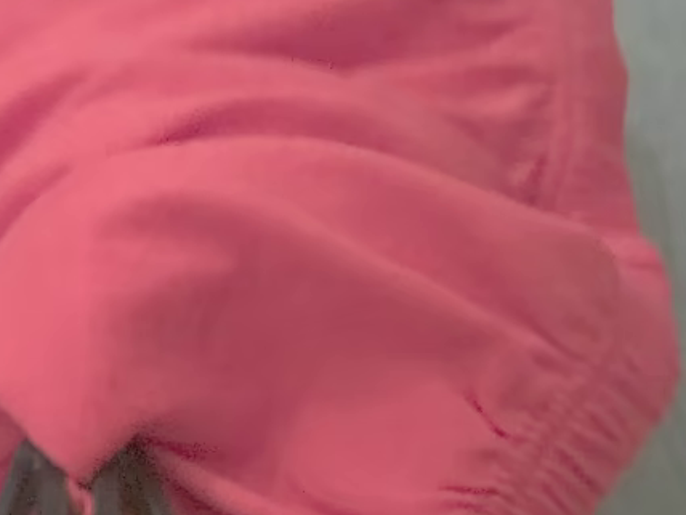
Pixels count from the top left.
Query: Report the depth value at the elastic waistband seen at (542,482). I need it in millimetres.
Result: 118
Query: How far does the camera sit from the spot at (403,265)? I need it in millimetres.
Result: 125
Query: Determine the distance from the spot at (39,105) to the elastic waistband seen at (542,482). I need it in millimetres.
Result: 119
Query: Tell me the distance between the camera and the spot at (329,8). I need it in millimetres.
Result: 173
